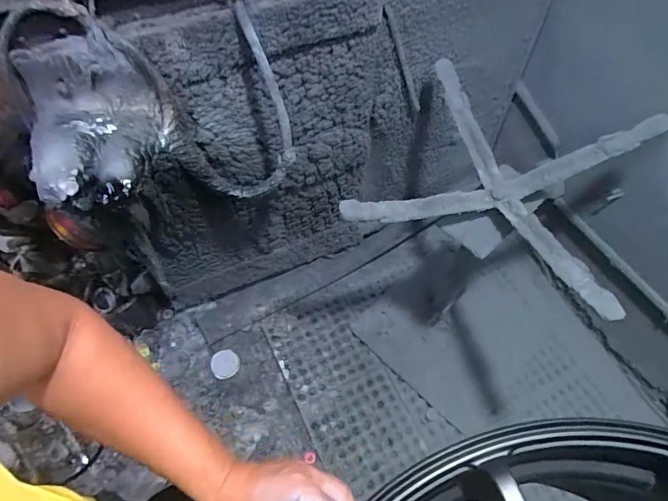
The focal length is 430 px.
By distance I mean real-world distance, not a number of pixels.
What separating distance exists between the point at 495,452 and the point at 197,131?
2.636ft

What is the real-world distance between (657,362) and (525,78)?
976mm

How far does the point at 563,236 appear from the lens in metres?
1.442

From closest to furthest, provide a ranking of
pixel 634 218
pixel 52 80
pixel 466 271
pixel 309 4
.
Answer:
1. pixel 52 80
2. pixel 309 4
3. pixel 634 218
4. pixel 466 271

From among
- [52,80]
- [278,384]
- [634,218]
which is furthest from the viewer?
[278,384]

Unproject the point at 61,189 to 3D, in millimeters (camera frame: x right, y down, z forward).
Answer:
(-413, -93, 662)

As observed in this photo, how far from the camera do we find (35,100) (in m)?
0.742

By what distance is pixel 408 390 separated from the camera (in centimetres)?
141.0

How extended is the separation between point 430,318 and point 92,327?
128.3 centimetres

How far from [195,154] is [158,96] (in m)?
0.139

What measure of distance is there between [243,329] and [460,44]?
3.717 feet

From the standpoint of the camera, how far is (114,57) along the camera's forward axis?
73.5 centimetres

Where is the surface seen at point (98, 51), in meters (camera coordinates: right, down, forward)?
(-0.391, -0.332, 0.719)

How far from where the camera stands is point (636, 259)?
122.4cm

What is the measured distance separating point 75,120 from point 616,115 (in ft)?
5.256

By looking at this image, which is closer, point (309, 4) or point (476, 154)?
point (309, 4)

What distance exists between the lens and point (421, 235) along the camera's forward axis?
175.5 cm

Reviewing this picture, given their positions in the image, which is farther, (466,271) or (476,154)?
(466,271)

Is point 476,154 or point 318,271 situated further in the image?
point 318,271

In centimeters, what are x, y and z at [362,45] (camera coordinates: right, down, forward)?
(6.6, -46.7, 96.6)

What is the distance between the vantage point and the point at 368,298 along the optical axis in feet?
5.272

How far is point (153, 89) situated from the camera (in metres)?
0.789

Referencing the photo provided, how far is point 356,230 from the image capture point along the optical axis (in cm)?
158.8
